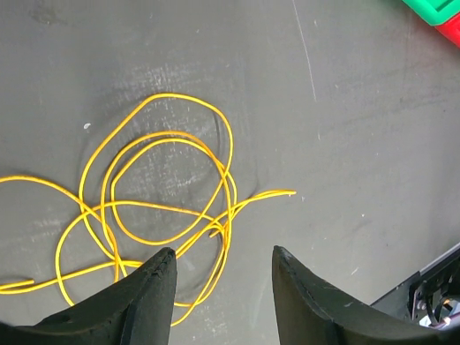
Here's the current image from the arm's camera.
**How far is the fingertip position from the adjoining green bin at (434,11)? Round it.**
27cm

